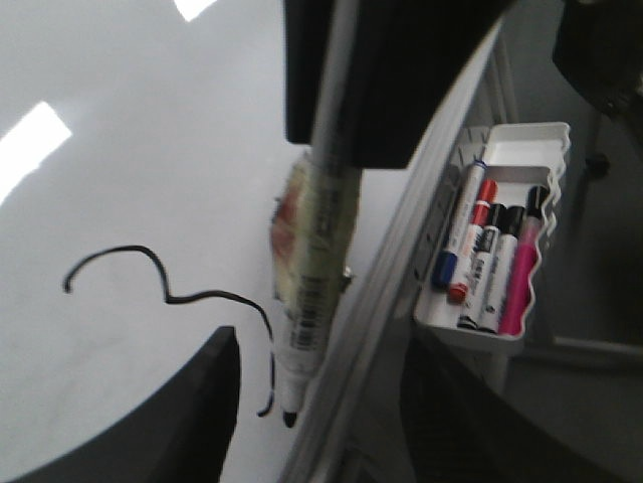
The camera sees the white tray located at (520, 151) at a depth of 571mm.
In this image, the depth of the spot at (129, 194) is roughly 233mm.
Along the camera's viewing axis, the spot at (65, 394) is 189mm out.
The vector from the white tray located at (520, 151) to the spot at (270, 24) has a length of 364mm.
